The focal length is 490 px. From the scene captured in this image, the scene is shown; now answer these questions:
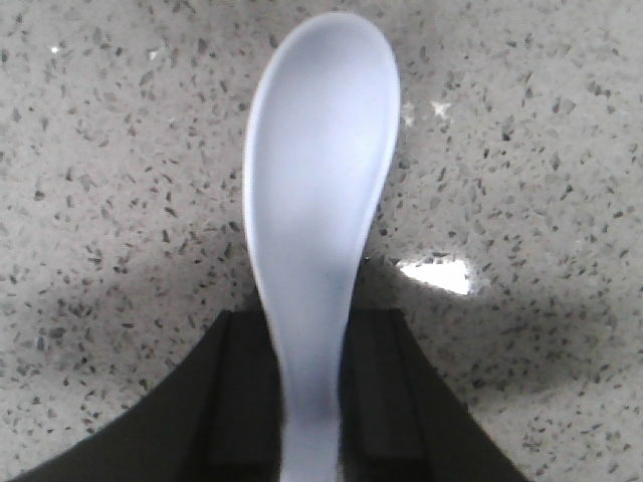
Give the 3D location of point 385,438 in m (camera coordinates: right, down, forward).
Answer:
(0.011, 0.032, 0.074)

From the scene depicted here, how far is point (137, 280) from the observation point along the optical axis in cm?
12.4

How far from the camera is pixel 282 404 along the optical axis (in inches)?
4.12

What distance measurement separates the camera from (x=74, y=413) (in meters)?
0.133

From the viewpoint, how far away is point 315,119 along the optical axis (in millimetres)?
104

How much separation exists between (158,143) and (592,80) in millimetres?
103

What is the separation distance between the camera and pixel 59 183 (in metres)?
0.117

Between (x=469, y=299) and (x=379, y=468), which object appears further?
(x=469, y=299)

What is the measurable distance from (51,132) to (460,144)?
9.8cm

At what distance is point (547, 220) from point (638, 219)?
0.090ft

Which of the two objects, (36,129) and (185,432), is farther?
(36,129)

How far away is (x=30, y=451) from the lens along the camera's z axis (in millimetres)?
141

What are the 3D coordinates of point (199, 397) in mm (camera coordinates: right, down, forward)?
(-17, 28, 79)

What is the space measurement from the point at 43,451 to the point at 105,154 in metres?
0.087

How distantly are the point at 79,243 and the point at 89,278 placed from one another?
0.033ft

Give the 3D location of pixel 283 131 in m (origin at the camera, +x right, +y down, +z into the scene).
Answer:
(-0.005, -0.019, 0.105)

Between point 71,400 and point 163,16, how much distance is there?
0.100 meters

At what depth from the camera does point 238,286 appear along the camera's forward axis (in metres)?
0.128

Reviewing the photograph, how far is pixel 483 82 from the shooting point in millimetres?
120

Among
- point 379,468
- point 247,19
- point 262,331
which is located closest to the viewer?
point 379,468

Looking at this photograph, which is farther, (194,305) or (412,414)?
(194,305)

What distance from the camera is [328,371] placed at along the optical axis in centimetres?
10.5

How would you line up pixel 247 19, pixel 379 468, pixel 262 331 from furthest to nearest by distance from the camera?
pixel 247 19 → pixel 262 331 → pixel 379 468
